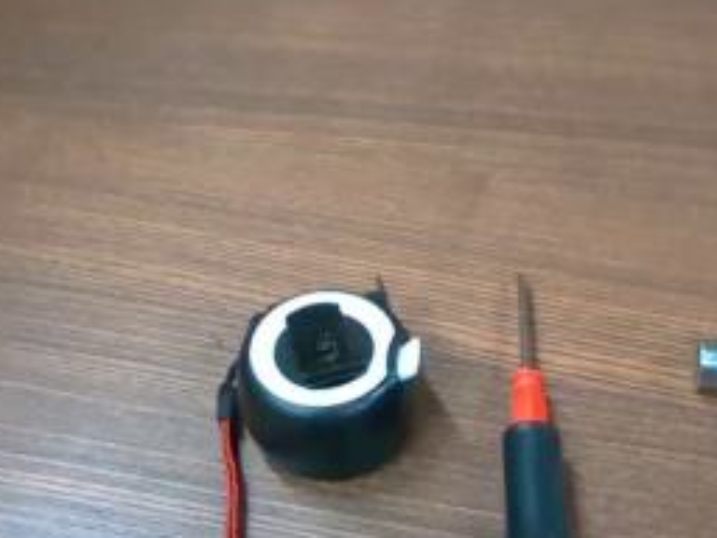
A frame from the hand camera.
Planning a pinch grasp on the round black tape reel: how wide is it (mm)?
=> 51
What's the camera depth reading for the round black tape reel (mm)?
=> 272
